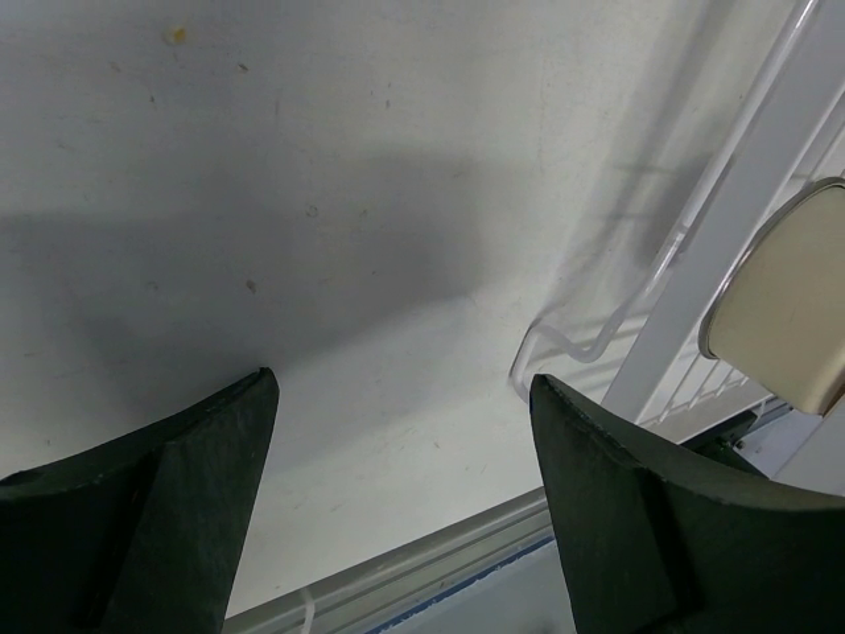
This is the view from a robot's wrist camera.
Question: How far left/right must the TCP travel to sit in line with the dish rack at (782, 145) in cm? Digits only. Positive means right.
Answer: 9.6

Question: How far ahead of the fingertips, along the gripper's axis, is the dish rack at (782, 145) in cm? Digits only.
Answer: 3.6

